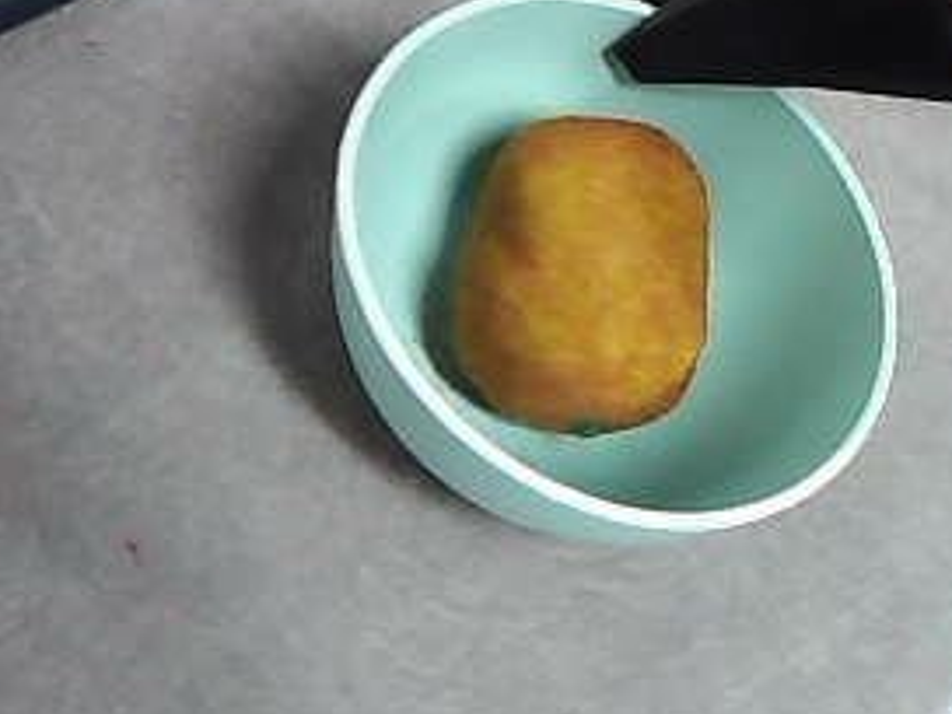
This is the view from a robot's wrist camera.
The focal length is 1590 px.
Prompt: Jaw opening for the rough brown fruit? Tell me briefly.
Response: Approximately 52 mm.

Prompt: Need depth of the teal bowl from the camera. Tell me briefly.
Response: Looks like 347 mm.

Prompt: how far away is the teal bowl seen at (789, 390) from the rough brown fruit seen at (579, 313)
Tell me briefly.
Response: roughly 54 mm

Prompt: What distance is the rough brown fruit from the camera at? Tell me briefly.
Response: Looks like 319 mm.

